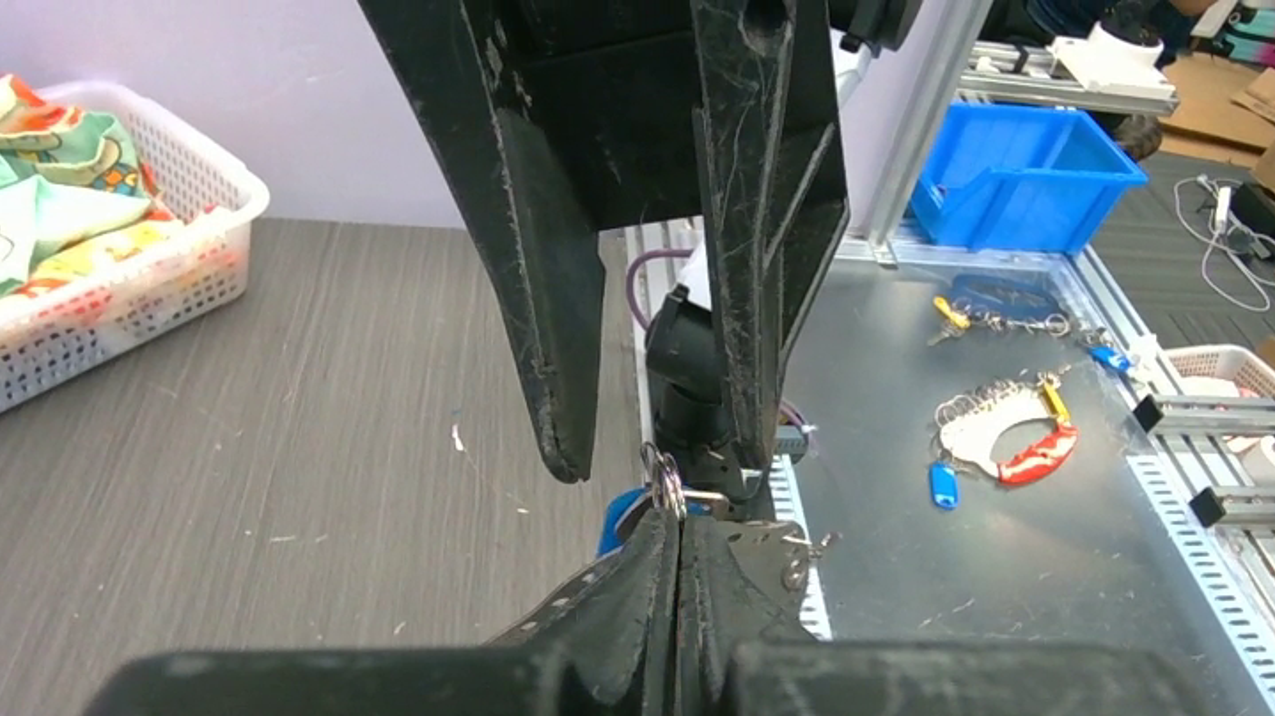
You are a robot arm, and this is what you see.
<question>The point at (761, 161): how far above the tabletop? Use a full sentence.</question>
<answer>Measured up from the tabletop, the point at (761, 161) is at 44 centimetres.</answer>
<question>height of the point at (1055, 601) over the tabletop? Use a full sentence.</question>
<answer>The point at (1055, 601) is 0 centimetres above the tabletop.</answer>
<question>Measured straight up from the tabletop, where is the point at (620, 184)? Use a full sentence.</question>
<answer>Measured up from the tabletop, the point at (620, 184) is at 40 centimetres.</answer>
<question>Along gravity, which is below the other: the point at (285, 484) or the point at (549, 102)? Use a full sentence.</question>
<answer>The one that's lower is the point at (285, 484).</answer>
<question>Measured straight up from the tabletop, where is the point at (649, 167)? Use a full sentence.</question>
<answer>Relative to the tabletop, the height of the point at (649, 167) is 41 centimetres.</answer>
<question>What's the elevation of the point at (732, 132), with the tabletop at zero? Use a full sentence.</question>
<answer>Relative to the tabletop, the height of the point at (732, 132) is 44 centimetres.</answer>
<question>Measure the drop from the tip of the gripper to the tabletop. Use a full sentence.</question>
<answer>To bring its tips level with the tabletop, the hand must descend 38 centimetres.</answer>
